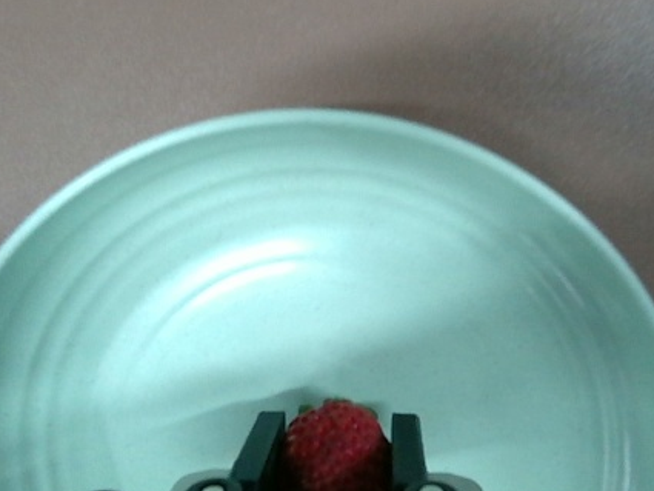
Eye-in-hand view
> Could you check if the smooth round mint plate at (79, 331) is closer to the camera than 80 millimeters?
no
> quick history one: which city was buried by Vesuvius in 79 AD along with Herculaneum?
Pompeii was buried in that eruption.
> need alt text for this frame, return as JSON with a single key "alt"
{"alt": "A red strawberry between dark gripper fingers over a pale mint green plate on a brownish surface"}
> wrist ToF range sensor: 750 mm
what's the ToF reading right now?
750 mm
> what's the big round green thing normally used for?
It's a plate, normally used for serving or eating food.
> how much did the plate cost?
Can't tell from the photo.
